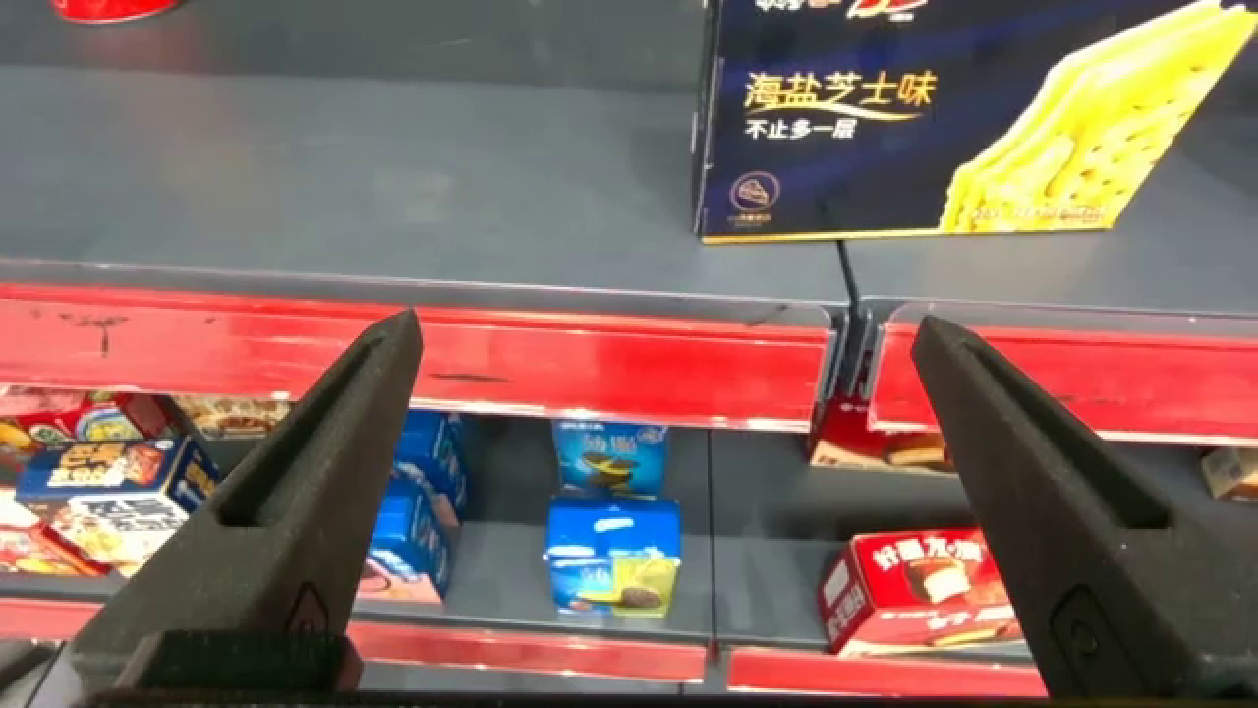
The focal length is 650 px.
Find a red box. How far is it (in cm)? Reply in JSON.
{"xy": [911, 596], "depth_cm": 45.4}
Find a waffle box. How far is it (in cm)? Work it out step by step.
Pixel: (911, 117)
Endpoints: (696, 120), (1186, 120)
Apparent size = 1186 − 696 = 490 px
True size ≈ 16.3 cm
Depth = focal length × true size ÷ apparent size = 650 × 16.3 ÷ 490 = 21.6 cm
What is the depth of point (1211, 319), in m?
0.218
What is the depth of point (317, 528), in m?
0.079
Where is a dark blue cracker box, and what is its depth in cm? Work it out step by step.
Pixel: (614, 453)
Endpoints: (559, 455), (665, 462)
Apparent size = √((665 − 559)² + (462 − 455)²) = 106 px
True size ≈ 9.2 cm
Depth = focal length × true size ÷ apparent size = 650 × 9.2 ÷ 106 = 56.4 cm
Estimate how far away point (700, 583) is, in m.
0.565
